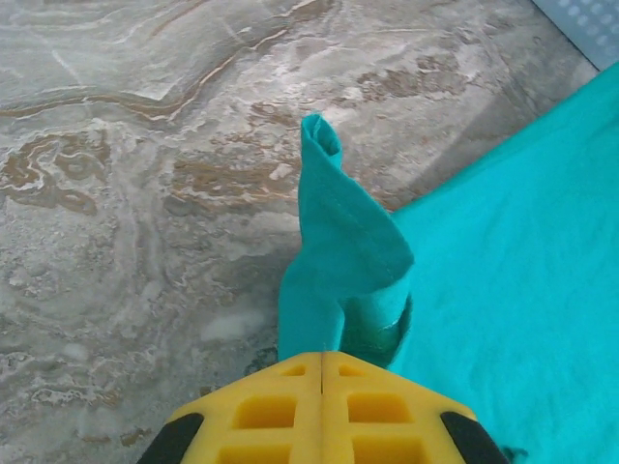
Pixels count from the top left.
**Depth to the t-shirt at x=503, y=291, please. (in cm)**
25.6 centimeters

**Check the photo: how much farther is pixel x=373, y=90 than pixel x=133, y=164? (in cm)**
8.4 centimeters

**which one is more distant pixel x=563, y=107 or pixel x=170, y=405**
pixel x=563, y=107

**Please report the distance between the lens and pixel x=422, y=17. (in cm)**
34.7 centimeters

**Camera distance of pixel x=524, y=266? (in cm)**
27.1 centimeters

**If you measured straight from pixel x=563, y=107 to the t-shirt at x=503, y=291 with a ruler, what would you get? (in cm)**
18.4 centimeters

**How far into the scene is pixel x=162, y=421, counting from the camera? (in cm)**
16.8 centimeters

